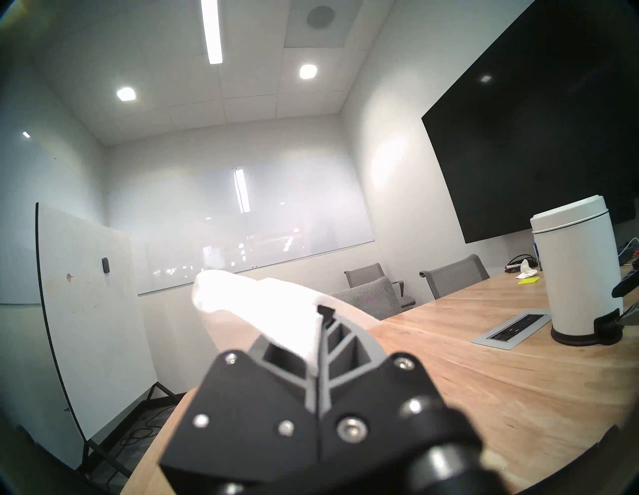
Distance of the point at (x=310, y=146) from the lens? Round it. 3.0m
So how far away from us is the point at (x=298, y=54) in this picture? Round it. 2.1m
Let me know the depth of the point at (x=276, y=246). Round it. 2.7m
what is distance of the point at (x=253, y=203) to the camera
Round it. 2.8m
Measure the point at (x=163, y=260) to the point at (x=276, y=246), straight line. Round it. 1.2m
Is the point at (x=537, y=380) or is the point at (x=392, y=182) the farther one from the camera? the point at (x=392, y=182)
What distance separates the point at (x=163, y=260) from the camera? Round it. 2.4m
